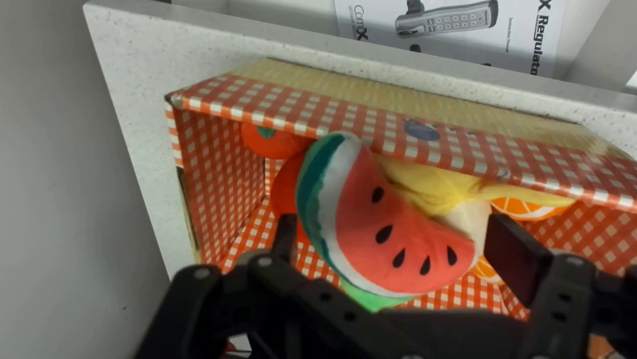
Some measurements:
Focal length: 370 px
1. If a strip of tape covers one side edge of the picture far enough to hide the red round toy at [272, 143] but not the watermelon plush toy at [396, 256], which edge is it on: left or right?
Left.
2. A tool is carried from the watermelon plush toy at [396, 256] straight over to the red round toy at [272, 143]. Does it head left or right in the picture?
Left.
